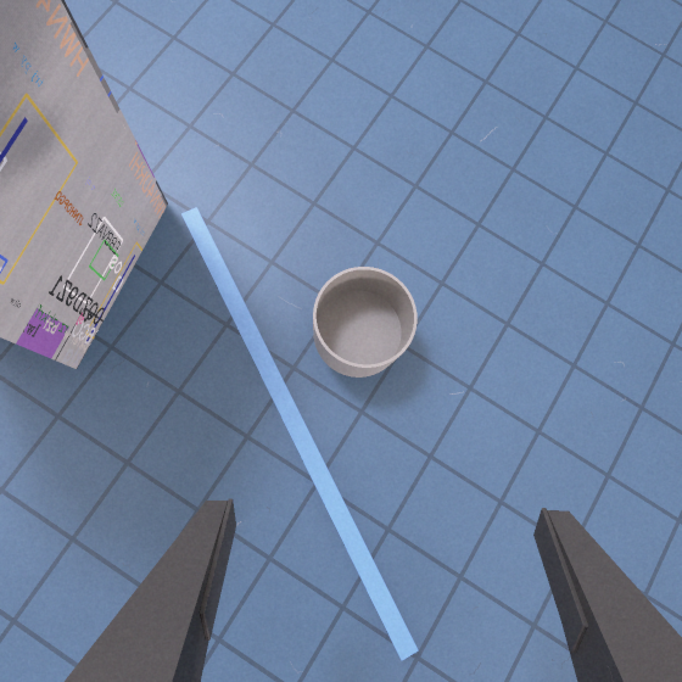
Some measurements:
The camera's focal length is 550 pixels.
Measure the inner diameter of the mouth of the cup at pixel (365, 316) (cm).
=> 4.5cm
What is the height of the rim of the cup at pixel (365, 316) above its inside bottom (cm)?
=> 2.9cm
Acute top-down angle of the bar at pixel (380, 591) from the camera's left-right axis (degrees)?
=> 63 deg
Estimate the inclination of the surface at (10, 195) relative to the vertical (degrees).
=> 0 deg
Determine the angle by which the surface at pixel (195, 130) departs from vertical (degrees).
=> 90 deg
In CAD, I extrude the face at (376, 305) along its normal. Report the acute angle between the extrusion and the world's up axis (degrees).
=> 1 deg
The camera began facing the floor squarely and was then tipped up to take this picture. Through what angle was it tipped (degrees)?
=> 13 deg
